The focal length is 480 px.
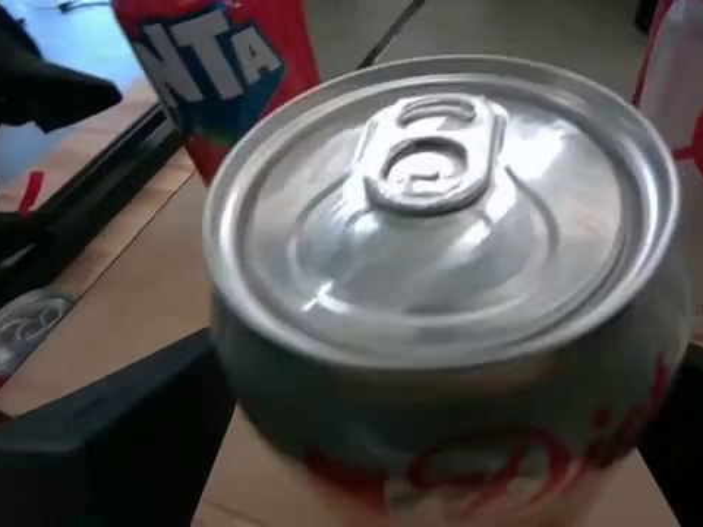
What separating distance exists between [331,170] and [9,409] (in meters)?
0.20

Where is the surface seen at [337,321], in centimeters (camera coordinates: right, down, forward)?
(-0.2, 0.7, 6.1)

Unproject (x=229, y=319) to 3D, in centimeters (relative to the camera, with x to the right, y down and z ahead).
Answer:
(-1.7, 0.8, 6.9)

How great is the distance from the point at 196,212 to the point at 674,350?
9.47 inches

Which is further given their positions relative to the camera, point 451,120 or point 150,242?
point 150,242

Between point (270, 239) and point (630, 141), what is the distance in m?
0.06

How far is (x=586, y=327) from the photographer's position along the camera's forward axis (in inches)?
2.16

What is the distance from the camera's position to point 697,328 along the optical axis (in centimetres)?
15.1

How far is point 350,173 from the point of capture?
2.96 inches

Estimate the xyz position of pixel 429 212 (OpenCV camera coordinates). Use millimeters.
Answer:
(11, -7, 66)

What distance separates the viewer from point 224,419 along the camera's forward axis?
0.10 metres

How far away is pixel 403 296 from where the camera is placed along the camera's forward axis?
0.06 metres

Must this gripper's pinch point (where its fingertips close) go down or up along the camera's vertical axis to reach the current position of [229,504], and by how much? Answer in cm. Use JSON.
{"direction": "down", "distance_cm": 6.0}

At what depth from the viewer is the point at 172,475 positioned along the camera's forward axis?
0.08 metres

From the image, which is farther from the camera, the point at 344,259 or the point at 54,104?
the point at 54,104

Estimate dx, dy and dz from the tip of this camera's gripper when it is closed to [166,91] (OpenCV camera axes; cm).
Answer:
(-8.7, -8.2, 7.2)

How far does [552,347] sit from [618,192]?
0.087ft

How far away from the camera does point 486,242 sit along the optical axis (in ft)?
0.21

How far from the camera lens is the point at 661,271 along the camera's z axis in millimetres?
58

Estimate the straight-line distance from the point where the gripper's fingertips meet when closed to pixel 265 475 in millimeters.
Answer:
90

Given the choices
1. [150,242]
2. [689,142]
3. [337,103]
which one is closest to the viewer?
[337,103]

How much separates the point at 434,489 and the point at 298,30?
0.547ft

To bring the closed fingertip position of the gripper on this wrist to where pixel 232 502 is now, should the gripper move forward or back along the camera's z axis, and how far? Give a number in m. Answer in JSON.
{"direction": "forward", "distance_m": 0.051}

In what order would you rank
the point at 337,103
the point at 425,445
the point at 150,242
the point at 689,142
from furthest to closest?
the point at 150,242, the point at 689,142, the point at 337,103, the point at 425,445

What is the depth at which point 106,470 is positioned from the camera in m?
0.07

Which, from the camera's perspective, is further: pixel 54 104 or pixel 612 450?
pixel 54 104

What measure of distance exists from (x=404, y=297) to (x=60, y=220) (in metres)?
0.55
